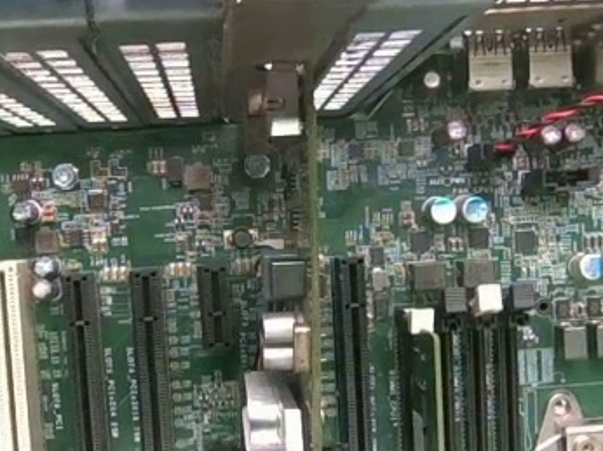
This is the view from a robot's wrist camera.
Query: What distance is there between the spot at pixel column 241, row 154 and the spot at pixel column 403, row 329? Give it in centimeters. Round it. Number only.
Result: 7
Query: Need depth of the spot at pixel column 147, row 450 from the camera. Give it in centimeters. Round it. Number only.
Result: 21
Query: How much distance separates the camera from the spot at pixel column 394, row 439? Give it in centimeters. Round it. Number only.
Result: 22
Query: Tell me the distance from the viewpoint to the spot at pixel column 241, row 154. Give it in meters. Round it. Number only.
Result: 0.21
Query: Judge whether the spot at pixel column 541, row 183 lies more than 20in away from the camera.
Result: Nope.
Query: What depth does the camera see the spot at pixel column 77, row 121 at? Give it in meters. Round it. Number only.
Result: 0.19
